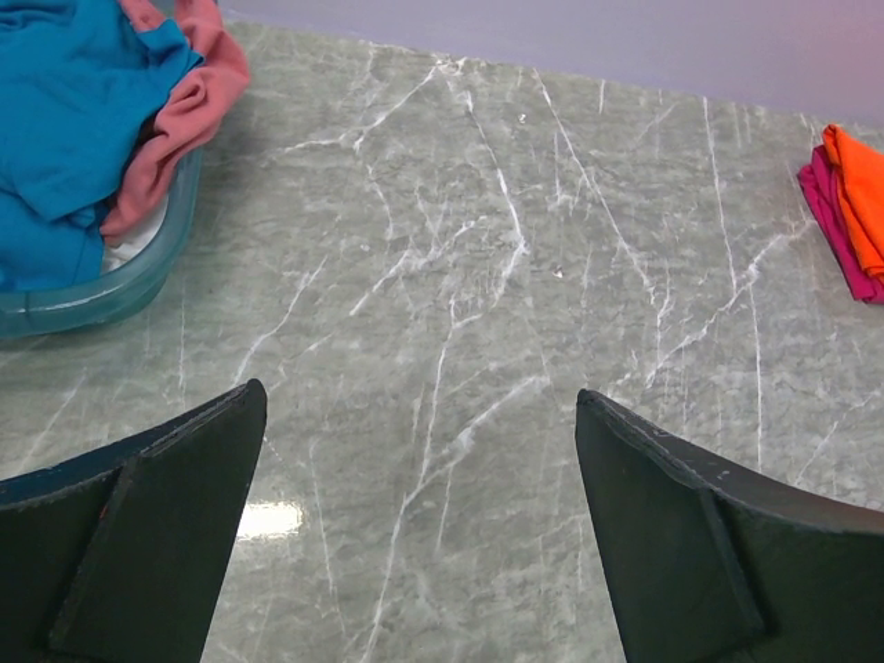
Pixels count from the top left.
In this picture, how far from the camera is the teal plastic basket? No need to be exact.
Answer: approximately 30 cm
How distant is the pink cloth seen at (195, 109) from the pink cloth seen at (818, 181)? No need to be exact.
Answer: approximately 68 cm
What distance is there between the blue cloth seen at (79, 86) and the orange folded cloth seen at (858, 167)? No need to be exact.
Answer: approximately 76 cm
